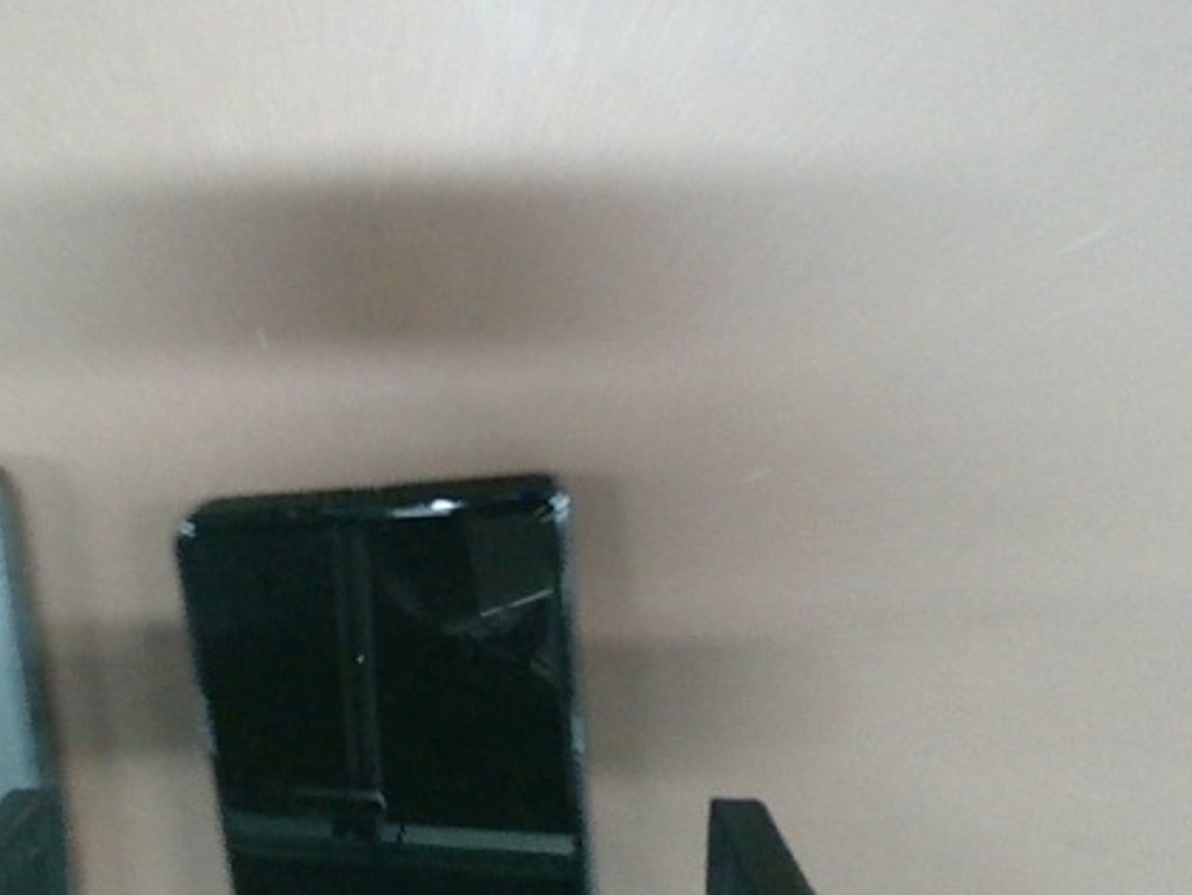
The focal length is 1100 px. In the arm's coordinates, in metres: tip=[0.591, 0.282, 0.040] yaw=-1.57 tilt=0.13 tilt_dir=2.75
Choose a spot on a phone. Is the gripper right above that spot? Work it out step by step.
Phone: at (396, 707)
Where the gripper would land: (415, 724)
Gap right in the image ≈ -0.003 m
Gap up in the image ≈ 0.003 m
Image right, in the arm's axes = (cos(yaw), sin(yaw)) = (cos(-1.57), sin(-1.57)) = (0.001, -1.000)
Image up, in the arm's axes = (-sin(yaw), cos(yaw)) = (1.000, 0.001)
Move = gap right × image right + gap up × image up = -0.003 × (0.001, -1.000) + 0.003 × (1.000, 0.001) = (0.003, 0.003) m
New position = tip + move = (0.591, 0.282) + (0.003, 0.003) = (0.594, 0.285) m
Distance to move = √(0.003² + 0.003²) = 0.004 m
Lined up (within 0.02 m)? 0.004 < 0.02, so yes
